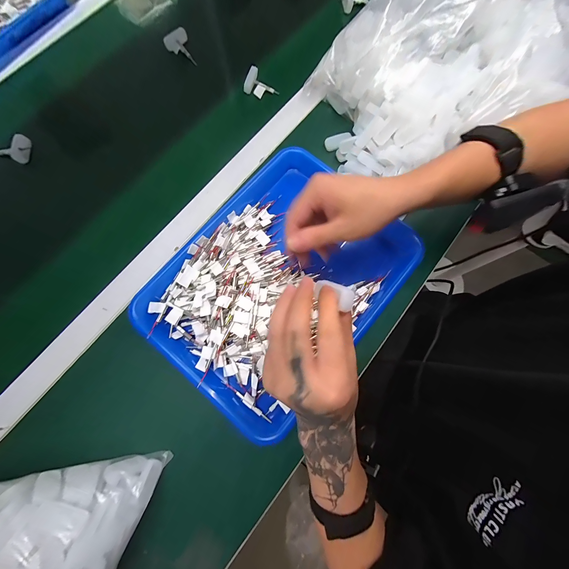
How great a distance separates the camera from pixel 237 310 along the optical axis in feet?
1.037

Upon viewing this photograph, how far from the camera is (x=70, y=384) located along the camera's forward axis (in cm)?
38.3

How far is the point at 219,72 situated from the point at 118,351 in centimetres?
77.5

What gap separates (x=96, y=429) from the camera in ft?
1.155

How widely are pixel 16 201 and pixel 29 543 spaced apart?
50.7 cm

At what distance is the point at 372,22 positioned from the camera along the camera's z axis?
365 millimetres

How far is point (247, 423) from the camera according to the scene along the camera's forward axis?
295 mm

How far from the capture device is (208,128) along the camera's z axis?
529mm

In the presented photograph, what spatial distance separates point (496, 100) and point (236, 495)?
0.644m

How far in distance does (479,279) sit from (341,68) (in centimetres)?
91.3

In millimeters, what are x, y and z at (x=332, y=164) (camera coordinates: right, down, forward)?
(76, -191, 404)

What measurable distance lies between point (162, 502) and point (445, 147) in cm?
59.3

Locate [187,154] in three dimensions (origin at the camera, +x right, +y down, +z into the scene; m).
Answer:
(-0.212, -0.284, 0.553)

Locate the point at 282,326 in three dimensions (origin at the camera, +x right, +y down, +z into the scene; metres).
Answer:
(-0.002, 0.031, 0.187)

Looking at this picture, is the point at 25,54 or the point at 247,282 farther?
the point at 25,54

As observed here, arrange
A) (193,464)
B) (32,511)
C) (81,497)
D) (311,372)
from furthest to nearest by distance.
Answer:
1. (193,464)
2. (81,497)
3. (32,511)
4. (311,372)

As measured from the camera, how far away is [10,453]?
11.03 inches

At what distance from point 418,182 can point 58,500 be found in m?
0.443

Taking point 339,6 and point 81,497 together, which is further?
point 339,6

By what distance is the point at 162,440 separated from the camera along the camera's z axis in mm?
392

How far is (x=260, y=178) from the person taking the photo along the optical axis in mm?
366

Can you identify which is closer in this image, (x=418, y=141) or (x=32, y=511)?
(x=32, y=511)

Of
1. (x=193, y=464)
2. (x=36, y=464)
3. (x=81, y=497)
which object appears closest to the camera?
(x=81, y=497)
